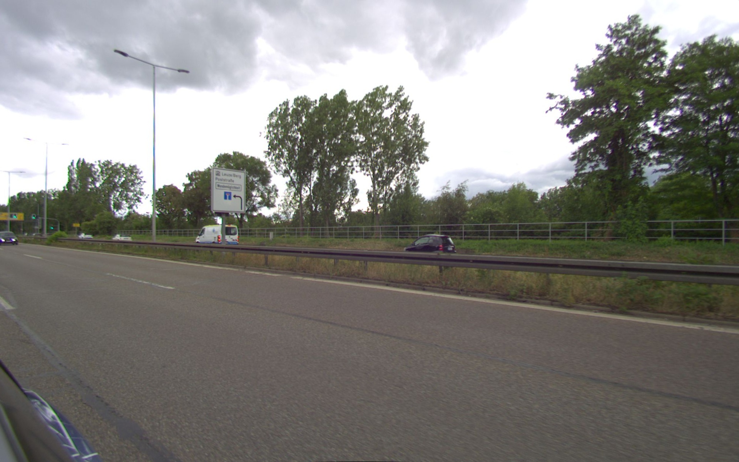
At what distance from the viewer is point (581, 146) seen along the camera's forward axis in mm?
25989

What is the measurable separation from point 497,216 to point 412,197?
14.5 m

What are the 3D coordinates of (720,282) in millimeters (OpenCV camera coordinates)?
(5880, 837, 6324)

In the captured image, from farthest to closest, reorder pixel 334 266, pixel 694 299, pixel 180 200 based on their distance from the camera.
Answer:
1. pixel 180 200
2. pixel 334 266
3. pixel 694 299

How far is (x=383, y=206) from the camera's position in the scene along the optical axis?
3853 cm

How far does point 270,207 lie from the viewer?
59066mm

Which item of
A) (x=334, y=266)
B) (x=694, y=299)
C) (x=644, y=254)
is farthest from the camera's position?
(x=644, y=254)

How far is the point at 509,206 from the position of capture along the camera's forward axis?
3350 cm

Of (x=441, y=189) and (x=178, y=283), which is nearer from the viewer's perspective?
(x=178, y=283)

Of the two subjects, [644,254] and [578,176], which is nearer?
[644,254]

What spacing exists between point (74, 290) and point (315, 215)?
35.6 meters

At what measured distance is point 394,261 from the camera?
10.7 metres

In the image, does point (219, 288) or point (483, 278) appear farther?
point (219, 288)

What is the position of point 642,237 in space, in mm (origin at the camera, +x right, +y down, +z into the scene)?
(15204, 431, 20900)

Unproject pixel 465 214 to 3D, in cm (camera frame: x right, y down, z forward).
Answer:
(1020, -147, 3843)

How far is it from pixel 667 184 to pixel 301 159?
3340 centimetres

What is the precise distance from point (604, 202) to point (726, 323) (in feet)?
70.8

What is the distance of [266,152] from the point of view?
1810 inches

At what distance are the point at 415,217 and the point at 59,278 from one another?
1239 inches

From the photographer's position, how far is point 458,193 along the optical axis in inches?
1409

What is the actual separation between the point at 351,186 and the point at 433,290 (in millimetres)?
42142

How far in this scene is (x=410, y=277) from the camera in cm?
1054

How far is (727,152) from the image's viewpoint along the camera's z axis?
21.5 meters
